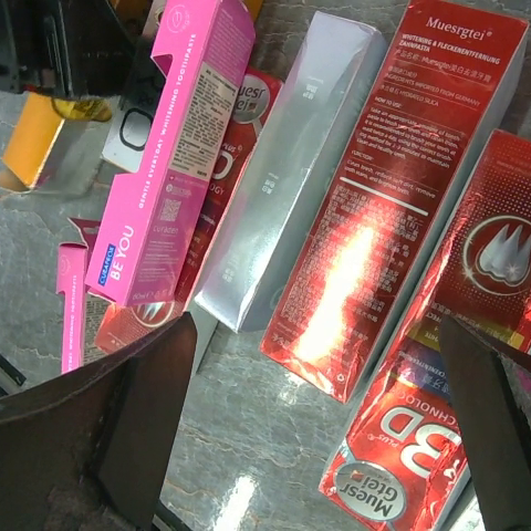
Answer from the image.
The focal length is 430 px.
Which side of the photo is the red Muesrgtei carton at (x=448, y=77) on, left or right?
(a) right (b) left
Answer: a
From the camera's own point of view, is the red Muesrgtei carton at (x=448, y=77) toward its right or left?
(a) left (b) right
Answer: b
